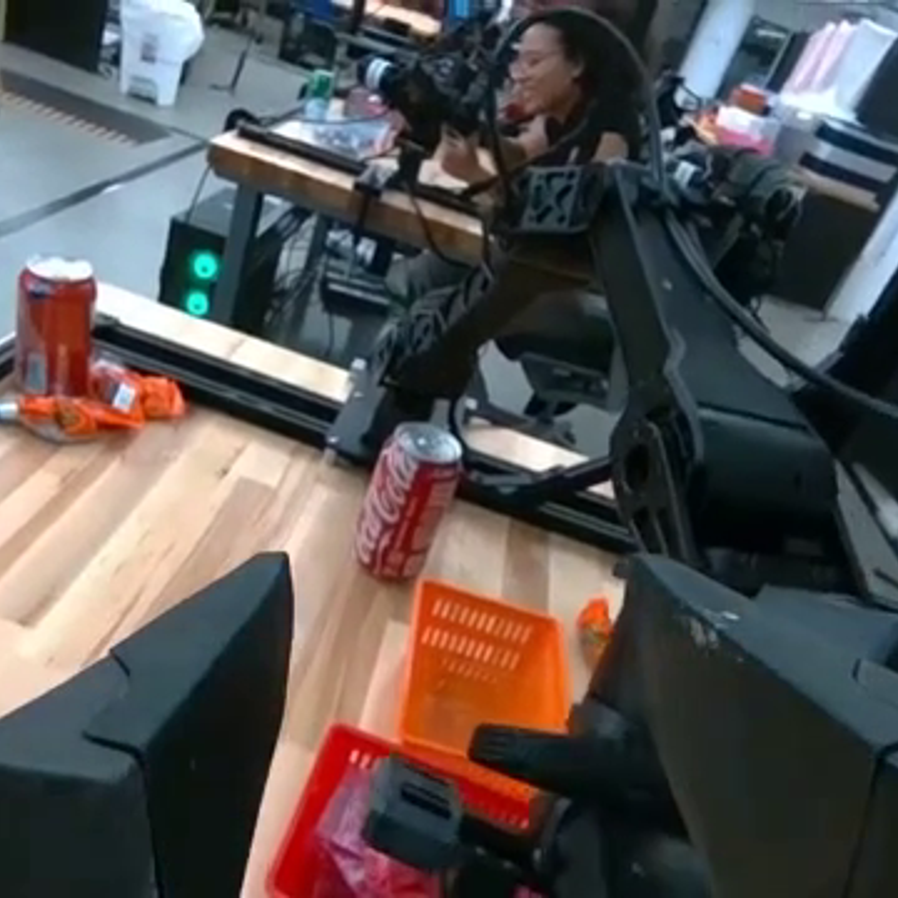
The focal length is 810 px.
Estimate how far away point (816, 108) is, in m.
3.787
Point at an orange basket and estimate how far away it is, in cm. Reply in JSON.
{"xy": [485, 664], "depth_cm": 62.0}
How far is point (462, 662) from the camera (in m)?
0.619
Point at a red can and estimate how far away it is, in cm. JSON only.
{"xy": [415, 482], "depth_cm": 62.5}
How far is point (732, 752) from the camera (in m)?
0.080
